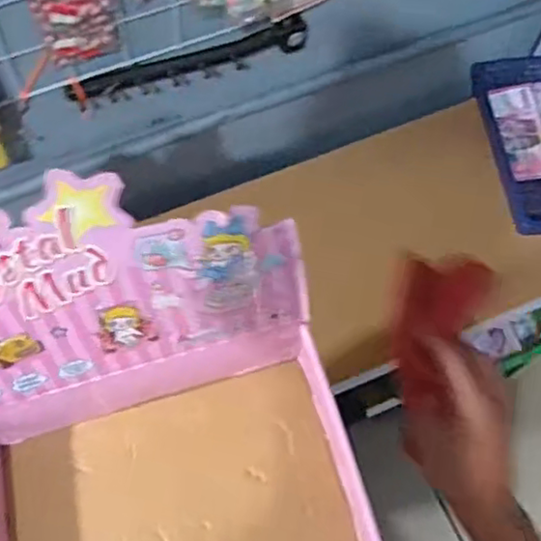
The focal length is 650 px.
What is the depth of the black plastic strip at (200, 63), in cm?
67.9
